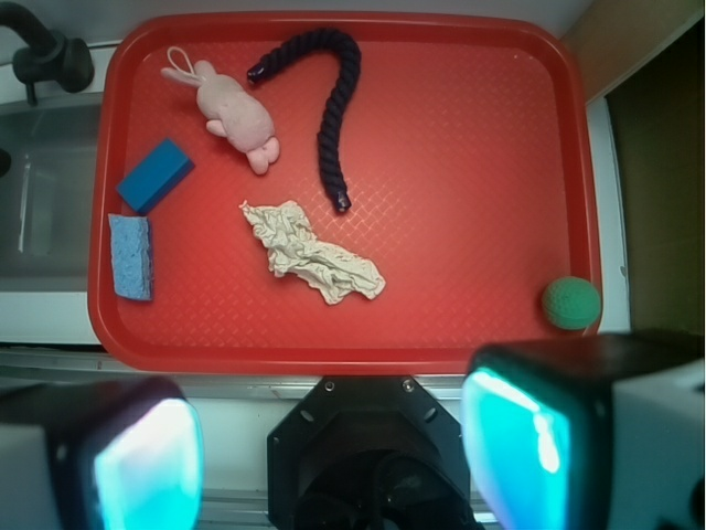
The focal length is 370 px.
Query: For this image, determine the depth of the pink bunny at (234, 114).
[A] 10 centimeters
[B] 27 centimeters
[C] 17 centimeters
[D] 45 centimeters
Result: B
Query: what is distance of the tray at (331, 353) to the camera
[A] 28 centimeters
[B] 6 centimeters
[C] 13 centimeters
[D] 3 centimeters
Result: A
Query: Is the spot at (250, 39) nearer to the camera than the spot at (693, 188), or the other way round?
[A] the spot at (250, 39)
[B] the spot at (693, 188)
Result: B
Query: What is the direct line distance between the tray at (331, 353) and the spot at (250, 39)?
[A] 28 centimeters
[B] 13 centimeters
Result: A
